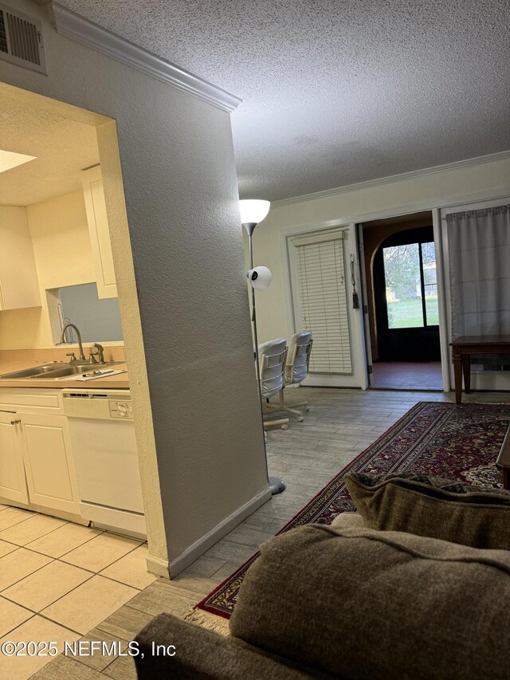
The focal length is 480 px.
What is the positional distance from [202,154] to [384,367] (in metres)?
6.11

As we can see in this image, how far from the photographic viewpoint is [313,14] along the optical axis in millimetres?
2166

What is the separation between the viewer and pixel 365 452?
3785 mm

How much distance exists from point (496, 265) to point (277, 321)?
9.35ft

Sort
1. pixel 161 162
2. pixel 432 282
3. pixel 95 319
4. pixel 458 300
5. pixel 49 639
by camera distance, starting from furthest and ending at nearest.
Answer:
pixel 432 282, pixel 458 300, pixel 95 319, pixel 161 162, pixel 49 639

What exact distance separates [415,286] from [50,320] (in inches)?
241

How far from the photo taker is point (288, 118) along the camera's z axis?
339 centimetres

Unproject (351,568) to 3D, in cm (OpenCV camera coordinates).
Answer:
(13, 32, 67)

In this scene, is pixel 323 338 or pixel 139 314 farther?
pixel 323 338

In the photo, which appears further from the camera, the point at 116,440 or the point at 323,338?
the point at 323,338

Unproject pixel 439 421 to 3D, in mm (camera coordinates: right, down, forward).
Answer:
(1682, 741, 4375)

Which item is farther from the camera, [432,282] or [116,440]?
[432,282]

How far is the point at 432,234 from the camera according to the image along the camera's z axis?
26.3 ft

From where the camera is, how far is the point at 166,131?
2465 millimetres

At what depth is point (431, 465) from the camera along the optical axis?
11.1ft

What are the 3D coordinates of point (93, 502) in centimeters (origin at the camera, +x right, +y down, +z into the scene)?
(-96, 97, 285)

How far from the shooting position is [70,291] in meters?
4.22

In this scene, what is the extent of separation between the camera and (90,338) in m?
4.05

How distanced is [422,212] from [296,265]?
1.75 m

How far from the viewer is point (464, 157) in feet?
16.6

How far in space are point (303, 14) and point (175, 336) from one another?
160cm

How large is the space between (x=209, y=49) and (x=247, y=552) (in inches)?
100

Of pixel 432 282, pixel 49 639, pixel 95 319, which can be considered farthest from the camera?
pixel 432 282
